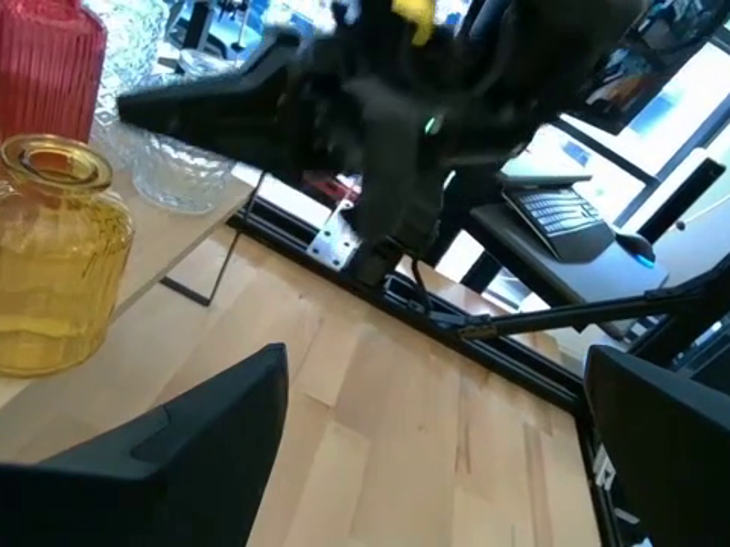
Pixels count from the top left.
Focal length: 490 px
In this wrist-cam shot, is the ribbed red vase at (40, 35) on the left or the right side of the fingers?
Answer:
Left
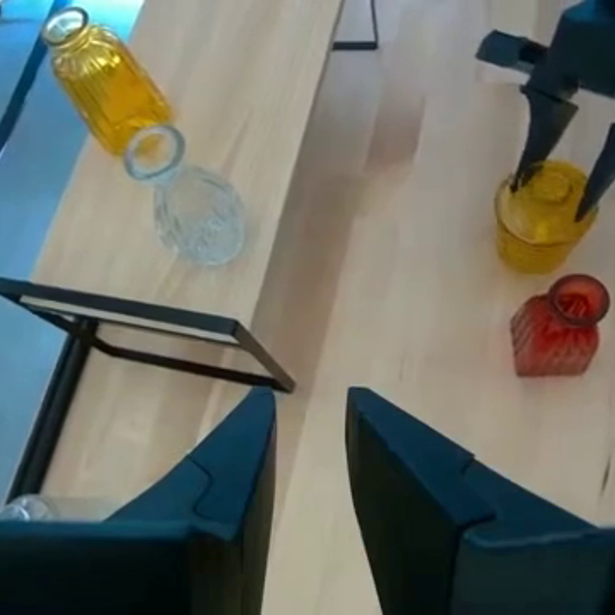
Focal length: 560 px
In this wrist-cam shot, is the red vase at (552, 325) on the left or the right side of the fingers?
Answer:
Right
